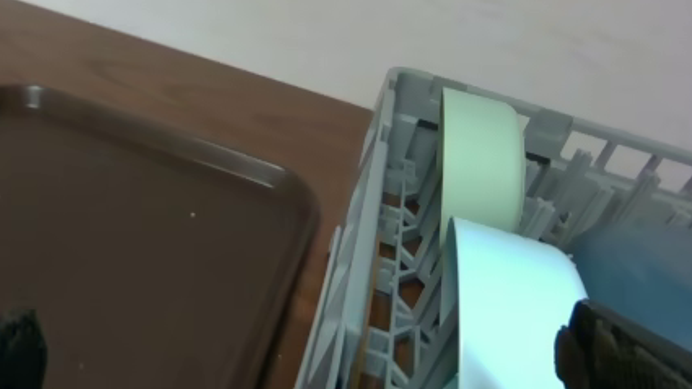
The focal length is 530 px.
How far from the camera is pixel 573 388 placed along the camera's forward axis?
0.324 feet

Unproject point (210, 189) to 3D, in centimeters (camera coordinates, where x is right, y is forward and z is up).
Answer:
(-10.4, 39.9, 0.4)

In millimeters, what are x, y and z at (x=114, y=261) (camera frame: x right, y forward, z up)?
(-141, 313, -41)

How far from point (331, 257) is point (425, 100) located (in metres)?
0.208

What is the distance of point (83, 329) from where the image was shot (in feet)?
0.885

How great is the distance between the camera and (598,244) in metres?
0.304

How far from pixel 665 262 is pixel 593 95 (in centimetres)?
32.9

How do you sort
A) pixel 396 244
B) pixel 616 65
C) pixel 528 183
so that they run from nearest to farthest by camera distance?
pixel 396 244, pixel 528 183, pixel 616 65

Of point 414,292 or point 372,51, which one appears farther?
point 372,51

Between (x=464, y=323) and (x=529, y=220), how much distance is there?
0.595 feet

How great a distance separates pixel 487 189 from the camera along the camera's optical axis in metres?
0.309

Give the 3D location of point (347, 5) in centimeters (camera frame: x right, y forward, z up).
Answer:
(0.1, 55.7, 20.3)

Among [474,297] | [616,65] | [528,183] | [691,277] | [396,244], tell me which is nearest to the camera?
[474,297]

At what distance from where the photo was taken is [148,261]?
321mm

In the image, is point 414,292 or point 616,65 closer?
point 414,292

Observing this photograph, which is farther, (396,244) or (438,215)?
(396,244)

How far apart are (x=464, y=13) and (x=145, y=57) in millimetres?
347

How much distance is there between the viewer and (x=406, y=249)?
389mm

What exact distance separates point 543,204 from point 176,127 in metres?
0.306

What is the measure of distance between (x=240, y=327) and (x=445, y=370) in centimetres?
11.3

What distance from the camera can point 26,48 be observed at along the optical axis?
19.88 inches

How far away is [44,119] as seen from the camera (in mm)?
410

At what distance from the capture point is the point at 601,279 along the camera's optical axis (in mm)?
282
